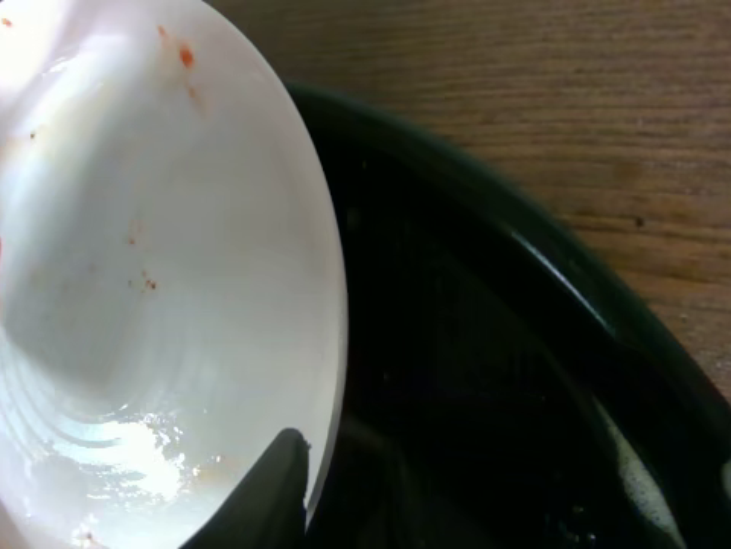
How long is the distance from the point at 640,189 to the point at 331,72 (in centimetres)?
9.3

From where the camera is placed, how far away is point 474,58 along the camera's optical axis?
0.136m

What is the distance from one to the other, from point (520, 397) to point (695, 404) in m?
0.033

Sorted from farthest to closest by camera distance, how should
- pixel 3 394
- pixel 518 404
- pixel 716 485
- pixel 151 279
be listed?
pixel 3 394, pixel 151 279, pixel 518 404, pixel 716 485

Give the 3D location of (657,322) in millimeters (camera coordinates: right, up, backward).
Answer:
(52, -9, -90)

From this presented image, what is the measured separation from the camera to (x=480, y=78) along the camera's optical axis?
0.442 ft

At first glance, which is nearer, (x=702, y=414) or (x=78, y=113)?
(x=702, y=414)

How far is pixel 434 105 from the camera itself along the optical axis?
13.8 centimetres

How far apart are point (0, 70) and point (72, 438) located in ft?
0.385

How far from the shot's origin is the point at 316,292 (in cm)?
11.3

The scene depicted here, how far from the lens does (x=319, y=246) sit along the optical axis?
0.368 ft

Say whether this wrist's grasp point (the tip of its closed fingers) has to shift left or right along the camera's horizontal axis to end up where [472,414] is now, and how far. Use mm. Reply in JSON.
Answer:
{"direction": "right", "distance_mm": 29}

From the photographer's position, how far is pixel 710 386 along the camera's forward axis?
0.282 feet

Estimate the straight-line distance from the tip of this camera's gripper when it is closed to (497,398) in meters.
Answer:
0.038

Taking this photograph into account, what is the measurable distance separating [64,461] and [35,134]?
0.104 m

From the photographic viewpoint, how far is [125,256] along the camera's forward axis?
139 mm

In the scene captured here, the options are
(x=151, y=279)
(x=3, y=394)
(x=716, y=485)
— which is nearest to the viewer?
(x=716, y=485)

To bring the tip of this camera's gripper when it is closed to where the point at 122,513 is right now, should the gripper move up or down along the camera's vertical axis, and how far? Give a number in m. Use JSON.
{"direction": "down", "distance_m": 0.032}

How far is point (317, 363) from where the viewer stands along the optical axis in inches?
4.42

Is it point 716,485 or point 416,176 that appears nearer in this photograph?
point 716,485

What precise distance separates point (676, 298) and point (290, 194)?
0.088 m

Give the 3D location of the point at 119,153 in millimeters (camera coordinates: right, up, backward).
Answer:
(-72, 36, -141)

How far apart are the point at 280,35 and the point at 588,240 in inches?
4.61

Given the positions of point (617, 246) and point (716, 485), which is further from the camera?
point (617, 246)

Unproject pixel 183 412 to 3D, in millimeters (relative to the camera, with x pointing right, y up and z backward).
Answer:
(-48, -37, -129)

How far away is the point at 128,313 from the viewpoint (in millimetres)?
138

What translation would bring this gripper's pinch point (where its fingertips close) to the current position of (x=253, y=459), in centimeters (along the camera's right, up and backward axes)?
(-2.3, -1.1, -2.5)
